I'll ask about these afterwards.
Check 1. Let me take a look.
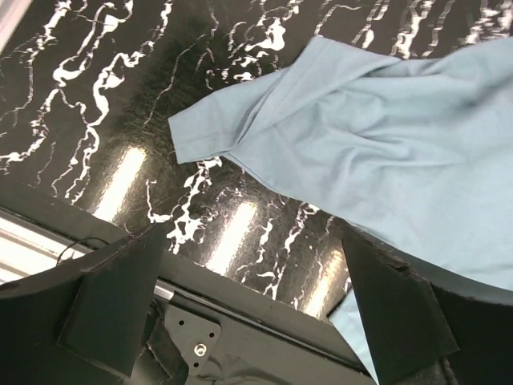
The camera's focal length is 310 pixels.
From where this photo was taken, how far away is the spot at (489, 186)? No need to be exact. Close to 47 cm.
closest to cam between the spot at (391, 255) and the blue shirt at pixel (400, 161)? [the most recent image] It's the spot at (391, 255).
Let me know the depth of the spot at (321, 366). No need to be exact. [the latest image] Approximately 42 cm.
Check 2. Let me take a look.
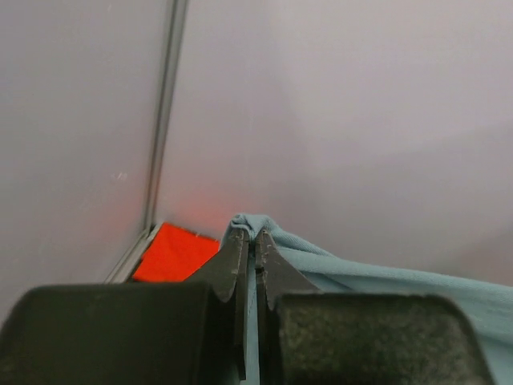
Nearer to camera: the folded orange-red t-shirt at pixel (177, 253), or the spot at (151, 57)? The spot at (151, 57) sits closer.
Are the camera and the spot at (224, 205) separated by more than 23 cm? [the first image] yep
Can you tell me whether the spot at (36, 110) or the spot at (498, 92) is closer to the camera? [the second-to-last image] The spot at (36, 110) is the nearer one.
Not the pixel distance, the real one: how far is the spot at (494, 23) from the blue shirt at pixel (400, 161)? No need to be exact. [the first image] Just about 26 cm.
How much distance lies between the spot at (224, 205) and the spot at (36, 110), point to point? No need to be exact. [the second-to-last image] approx 23 cm
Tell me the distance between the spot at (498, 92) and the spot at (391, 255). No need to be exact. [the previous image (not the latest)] About 48 cm apart.
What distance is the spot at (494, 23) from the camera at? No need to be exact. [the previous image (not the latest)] The spot at (494, 23) sits about 46 cm away.
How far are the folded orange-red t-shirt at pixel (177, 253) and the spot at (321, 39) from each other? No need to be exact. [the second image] About 62 cm.
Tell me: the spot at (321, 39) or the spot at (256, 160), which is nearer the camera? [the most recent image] The closer one is the spot at (321, 39).
